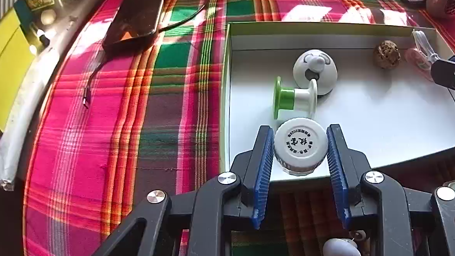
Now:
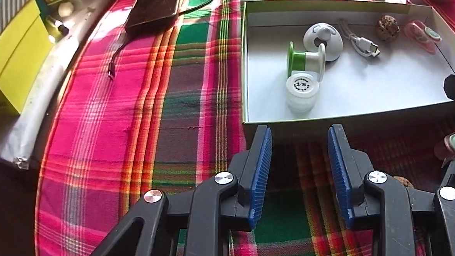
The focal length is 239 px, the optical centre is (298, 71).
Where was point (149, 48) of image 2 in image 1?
[126, 70]
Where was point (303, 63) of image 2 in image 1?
[292, 102]
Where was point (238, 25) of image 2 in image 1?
[222, 48]
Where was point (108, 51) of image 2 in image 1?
[86, 71]
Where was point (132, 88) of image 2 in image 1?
[108, 117]
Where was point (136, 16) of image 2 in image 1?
[115, 32]
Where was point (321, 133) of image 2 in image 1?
[309, 187]
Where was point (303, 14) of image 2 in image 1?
[293, 38]
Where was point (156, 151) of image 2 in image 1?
[134, 193]
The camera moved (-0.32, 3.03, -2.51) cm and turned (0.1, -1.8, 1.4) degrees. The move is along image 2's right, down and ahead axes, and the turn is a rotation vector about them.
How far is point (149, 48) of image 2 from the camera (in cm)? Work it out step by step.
Match in image 1: (126, 70)
Lens distortion: too large to triangulate
Estimated depth ≈ 23.0 cm
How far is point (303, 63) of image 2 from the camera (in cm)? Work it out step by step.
Match in image 1: (292, 102)
Lens distortion: small
Corrected for the turn = (292, 102) rotated by (-0.1, 1.8, -1.4) degrees = (300, 102)
Parallax in y = 102 - 63 = 39 px
Pixels from centre = 102 - 71 = 31 px
Depth = (focal length · move down - pixels from centre · move ahead) / parallax = (239 · 3.03 - 31 · (-2.51)) / 39 = (724.17 - (-77.81)) / 39 = 801.98 / 39 = 20.6 cm
